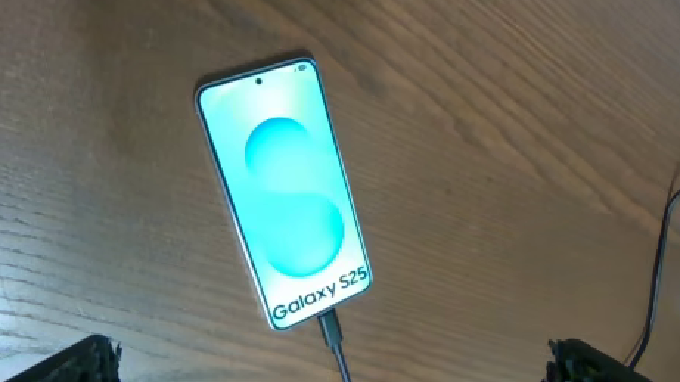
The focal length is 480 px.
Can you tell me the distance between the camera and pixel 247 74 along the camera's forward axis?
9.73 inches

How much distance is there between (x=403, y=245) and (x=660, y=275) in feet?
1.042

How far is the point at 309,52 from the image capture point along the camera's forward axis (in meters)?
0.270

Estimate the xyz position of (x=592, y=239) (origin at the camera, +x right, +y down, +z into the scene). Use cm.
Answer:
(21.9, 4.3, 41.9)

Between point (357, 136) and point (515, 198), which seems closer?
point (357, 136)

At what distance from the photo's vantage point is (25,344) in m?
0.221

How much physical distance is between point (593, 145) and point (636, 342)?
220 millimetres

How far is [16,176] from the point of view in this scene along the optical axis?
8.29 inches

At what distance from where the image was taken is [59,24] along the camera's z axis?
0.211 metres

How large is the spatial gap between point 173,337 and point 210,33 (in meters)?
0.161

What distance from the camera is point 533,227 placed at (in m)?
0.380

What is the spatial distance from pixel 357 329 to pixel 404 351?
4.5 centimetres

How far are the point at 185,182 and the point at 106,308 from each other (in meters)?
0.074

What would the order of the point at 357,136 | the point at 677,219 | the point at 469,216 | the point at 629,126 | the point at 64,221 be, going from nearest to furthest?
the point at 64,221 → the point at 357,136 → the point at 469,216 → the point at 629,126 → the point at 677,219

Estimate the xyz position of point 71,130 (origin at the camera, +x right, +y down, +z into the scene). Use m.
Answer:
(-0.124, -0.028, 0.218)

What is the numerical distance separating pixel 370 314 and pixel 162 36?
8.14 inches

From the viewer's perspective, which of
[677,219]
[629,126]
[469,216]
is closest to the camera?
[469,216]

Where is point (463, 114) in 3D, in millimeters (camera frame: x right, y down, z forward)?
(84, -52, 330)

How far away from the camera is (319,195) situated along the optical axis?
0.901ft

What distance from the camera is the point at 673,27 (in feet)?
1.423

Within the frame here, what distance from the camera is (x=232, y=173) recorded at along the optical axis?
0.251 meters

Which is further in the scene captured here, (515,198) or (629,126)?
(629,126)

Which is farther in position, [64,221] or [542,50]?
[542,50]
